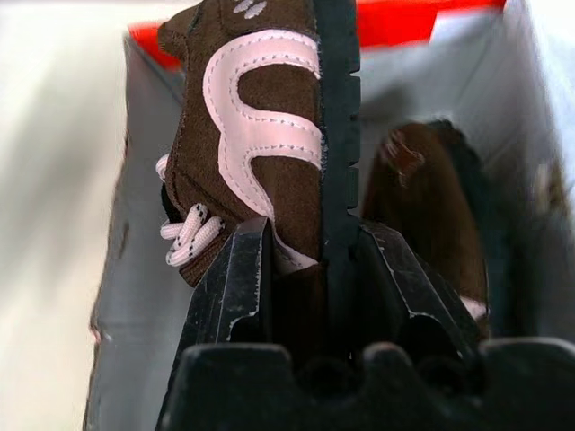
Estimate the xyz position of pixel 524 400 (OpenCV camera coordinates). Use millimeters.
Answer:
(35, 27, 50)

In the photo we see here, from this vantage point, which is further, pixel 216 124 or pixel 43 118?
pixel 43 118

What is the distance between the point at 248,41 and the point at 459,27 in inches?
4.11

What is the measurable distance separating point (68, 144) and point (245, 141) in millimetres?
174

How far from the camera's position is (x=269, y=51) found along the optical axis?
0.324ft

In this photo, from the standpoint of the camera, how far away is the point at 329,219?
0.086 metres

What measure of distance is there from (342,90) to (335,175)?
22 mm

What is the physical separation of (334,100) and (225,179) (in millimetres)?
40

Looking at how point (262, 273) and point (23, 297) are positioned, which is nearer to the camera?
point (262, 273)

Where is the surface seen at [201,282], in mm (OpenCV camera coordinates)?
(-16, 13, 70)

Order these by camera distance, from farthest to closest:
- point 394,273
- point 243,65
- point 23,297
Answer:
point 23,297, point 243,65, point 394,273

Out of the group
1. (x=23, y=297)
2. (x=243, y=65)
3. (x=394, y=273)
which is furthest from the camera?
(x=23, y=297)

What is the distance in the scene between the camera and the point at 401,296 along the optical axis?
0.063m

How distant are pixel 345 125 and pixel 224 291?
5.1 cm

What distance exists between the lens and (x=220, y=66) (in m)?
0.103

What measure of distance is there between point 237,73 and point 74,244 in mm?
152

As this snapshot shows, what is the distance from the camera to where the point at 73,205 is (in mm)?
207

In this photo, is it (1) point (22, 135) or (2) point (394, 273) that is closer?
(2) point (394, 273)

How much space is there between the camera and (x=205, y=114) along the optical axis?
0.108m

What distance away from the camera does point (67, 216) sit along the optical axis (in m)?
0.205

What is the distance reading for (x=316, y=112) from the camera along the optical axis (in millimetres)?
93

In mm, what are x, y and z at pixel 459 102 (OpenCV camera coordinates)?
(91, -58, 182)

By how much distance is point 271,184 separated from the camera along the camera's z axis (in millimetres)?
97
